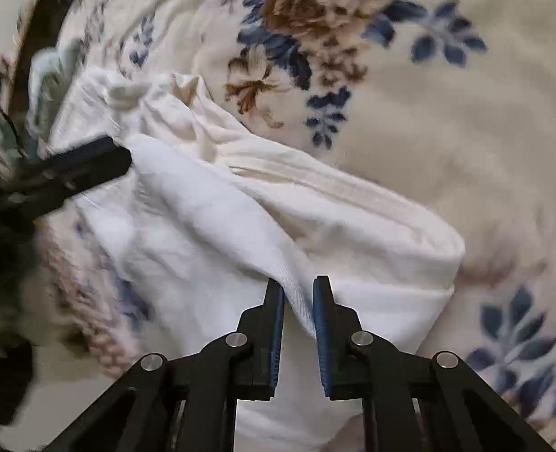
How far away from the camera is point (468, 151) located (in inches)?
3.89

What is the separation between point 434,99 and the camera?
102 millimetres

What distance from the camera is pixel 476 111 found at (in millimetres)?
91

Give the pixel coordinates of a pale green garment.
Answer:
(50, 79)

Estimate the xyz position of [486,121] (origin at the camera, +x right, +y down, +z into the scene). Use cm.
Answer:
(9.1, -4.6, 9.0)

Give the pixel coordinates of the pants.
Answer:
[218, 223]

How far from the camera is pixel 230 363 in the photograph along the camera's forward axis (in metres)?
0.07

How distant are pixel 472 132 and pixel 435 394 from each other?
0.11 meters

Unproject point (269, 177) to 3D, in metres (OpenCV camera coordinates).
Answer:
(-0.005, -0.027, 0.150)

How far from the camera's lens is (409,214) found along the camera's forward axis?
4.65 inches

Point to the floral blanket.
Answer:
[456, 110]

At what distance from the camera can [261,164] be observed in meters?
0.15

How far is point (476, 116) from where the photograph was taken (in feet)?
0.30

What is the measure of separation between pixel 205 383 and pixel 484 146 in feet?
0.45

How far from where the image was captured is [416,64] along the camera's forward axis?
103 millimetres

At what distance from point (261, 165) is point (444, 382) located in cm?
13.4
